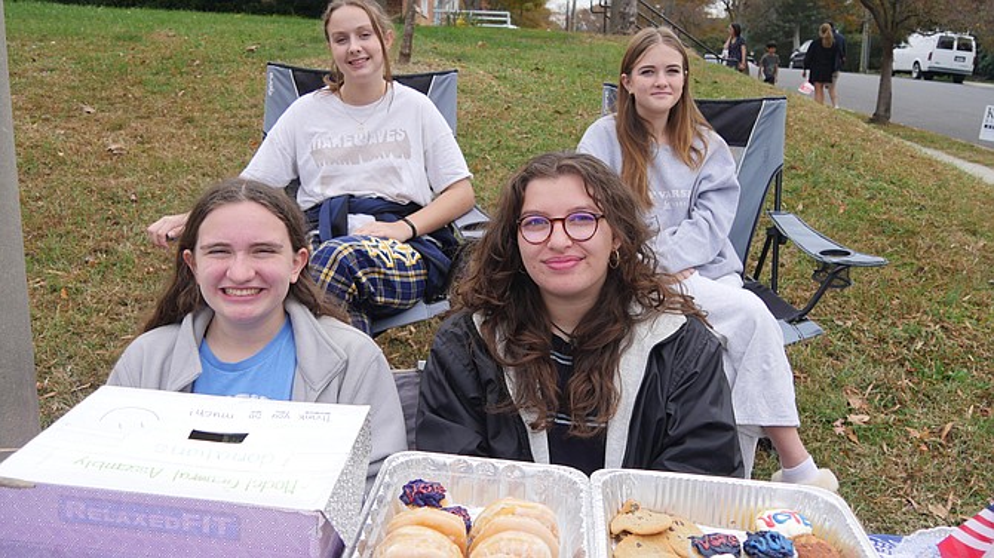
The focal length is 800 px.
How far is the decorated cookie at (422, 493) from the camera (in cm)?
124.8
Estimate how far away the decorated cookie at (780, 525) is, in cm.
123.9
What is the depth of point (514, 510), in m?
1.152
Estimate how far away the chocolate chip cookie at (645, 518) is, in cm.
124.2
